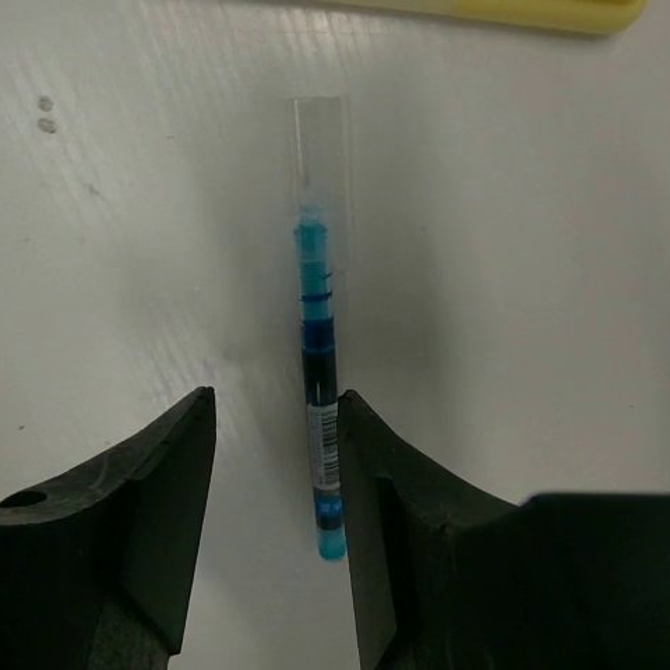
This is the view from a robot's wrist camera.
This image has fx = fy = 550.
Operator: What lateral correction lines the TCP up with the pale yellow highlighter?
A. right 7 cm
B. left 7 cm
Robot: A
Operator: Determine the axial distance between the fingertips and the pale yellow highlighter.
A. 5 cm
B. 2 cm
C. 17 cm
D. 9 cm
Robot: A
